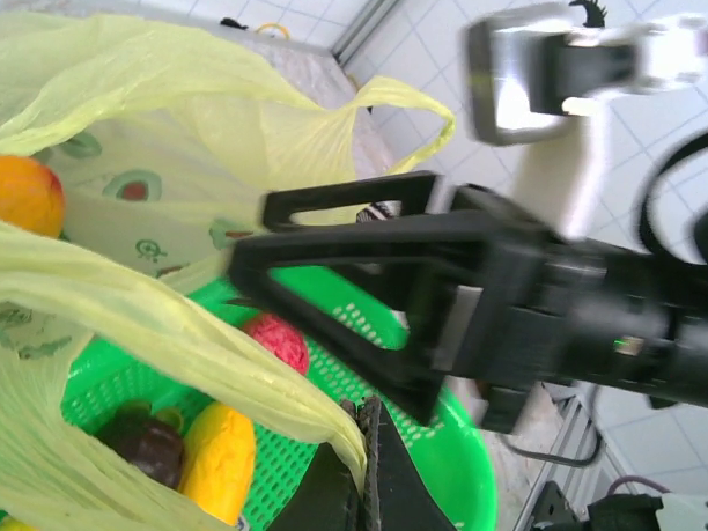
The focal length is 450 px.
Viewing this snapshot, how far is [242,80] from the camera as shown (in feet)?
0.871

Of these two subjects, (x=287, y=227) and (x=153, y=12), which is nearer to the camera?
(x=287, y=227)

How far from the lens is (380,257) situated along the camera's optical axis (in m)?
0.130

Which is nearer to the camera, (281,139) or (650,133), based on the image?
(281,139)

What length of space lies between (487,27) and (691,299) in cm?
11.8

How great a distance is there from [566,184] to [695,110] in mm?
603

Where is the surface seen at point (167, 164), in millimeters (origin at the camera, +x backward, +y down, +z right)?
(-343, -76, -141)

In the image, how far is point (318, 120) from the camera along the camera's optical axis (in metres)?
0.282

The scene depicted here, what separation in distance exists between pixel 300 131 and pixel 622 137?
54.9 cm

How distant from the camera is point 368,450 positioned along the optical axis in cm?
7.1

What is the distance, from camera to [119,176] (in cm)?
32.8

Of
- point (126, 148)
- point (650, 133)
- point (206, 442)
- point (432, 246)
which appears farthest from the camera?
point (650, 133)

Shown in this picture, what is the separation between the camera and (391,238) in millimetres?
128

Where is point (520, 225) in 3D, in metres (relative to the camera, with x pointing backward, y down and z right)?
(-0.137, -0.012, 0.050)

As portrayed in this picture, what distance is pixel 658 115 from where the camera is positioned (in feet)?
1.987

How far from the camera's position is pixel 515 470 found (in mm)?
545

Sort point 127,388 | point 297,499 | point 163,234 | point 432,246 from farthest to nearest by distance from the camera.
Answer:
point 163,234, point 127,388, point 432,246, point 297,499

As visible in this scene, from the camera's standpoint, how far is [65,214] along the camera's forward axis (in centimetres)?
30.5

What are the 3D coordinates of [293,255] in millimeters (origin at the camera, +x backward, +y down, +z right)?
(-134, -3, -18)

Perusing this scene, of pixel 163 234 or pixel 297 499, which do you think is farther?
pixel 163 234

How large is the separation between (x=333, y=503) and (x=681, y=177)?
72.3 centimetres

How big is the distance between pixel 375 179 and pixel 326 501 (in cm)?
15.5

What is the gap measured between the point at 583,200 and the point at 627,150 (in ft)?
1.964
